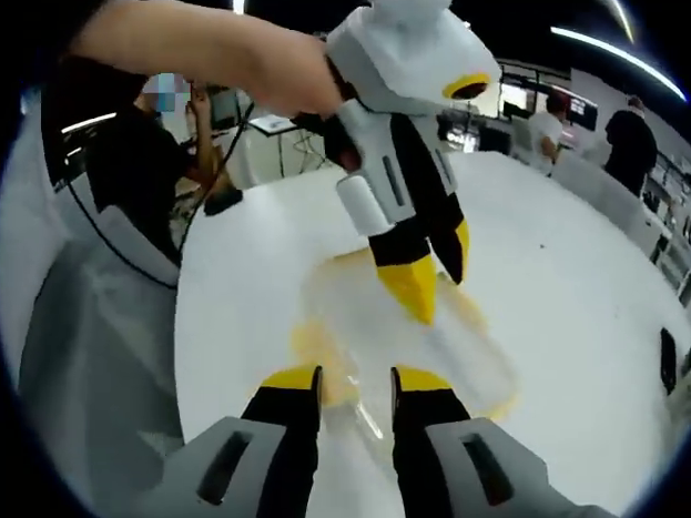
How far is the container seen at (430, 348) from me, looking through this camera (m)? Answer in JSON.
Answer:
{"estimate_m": 0.213}
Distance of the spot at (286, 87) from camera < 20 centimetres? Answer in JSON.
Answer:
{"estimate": true}
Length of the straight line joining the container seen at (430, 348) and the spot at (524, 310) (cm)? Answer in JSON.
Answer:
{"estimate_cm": 14.6}
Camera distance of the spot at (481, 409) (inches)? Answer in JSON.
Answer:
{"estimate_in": 6.1}
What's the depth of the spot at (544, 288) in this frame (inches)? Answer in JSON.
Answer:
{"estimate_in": 9.9}
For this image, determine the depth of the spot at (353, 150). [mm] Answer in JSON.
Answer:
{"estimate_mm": 104}
